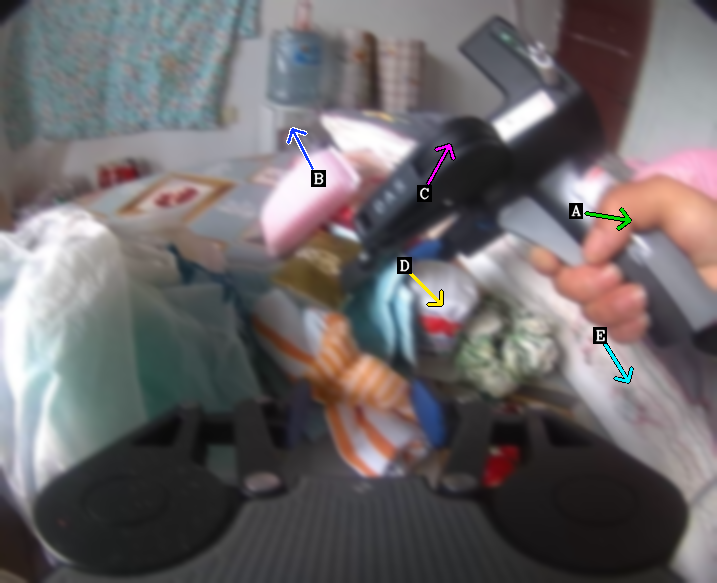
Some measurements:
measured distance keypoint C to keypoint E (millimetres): 228
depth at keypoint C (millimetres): 130
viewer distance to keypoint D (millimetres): 197
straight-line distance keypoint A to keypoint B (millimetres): 1583
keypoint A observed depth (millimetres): 109
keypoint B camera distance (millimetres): 1402
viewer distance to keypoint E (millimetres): 201
